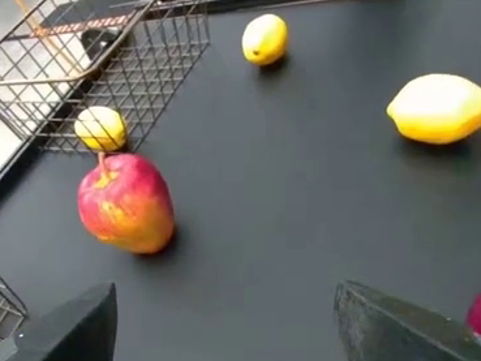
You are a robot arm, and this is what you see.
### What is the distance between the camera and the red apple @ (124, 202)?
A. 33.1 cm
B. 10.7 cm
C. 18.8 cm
A

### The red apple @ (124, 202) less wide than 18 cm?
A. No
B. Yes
B

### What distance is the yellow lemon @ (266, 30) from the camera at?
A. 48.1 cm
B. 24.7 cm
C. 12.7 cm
A

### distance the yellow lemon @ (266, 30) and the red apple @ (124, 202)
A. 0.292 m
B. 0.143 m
A

